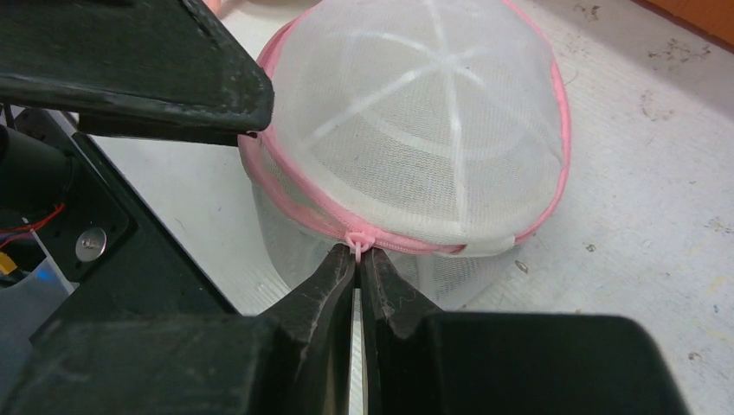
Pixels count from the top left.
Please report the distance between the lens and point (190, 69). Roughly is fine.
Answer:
Roughly 3 inches.
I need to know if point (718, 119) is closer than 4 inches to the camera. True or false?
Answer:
False.
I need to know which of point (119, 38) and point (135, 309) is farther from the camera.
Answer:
Point (135, 309).
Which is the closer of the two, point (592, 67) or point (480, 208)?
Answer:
Point (480, 208).
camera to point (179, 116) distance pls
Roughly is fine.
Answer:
Roughly 3 inches.
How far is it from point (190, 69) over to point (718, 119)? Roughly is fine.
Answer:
Roughly 13 inches.
